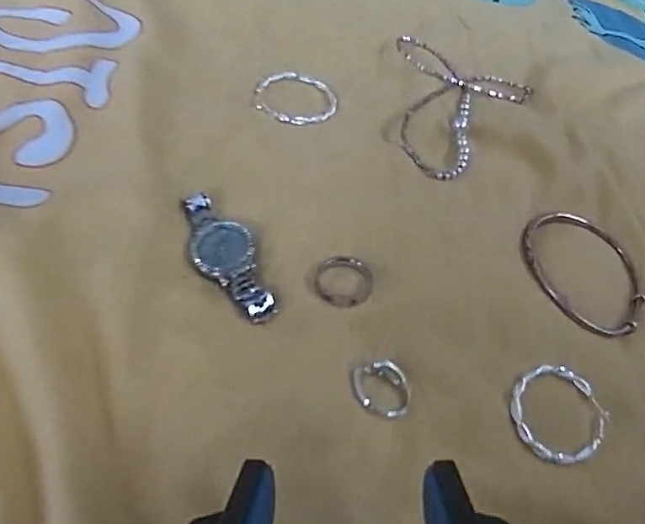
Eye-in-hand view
How far away from the viewer does point (x=133, y=390) sit? A rough figure will do. Around 142 millimetres
the depth at point (x=471, y=170)? A rough figure will do. Around 236 millimetres
which of point (x=66, y=182) and point (x=126, y=473) does the camera see from farther away Point (x=66, y=182)
